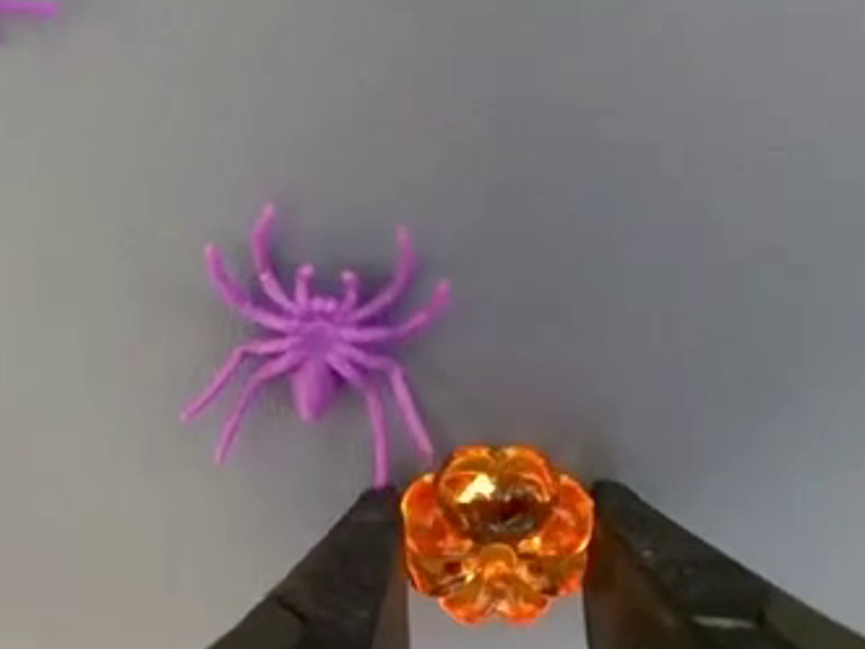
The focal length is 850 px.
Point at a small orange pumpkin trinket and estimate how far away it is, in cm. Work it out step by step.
Pixel: (501, 514)
Opposite edges: (497, 449), (497, 616)
Size in the image = 616 - 449 = 167 px
True size ~ 2.2 cm
Distance = focal length * true size / size in the image = 850 * 2.2 / 167 = 11.2 cm
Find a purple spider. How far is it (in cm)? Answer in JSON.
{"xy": [321, 329], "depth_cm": 9.8}
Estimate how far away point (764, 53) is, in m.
0.083
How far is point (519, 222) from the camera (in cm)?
9.2
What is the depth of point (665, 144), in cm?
8.8
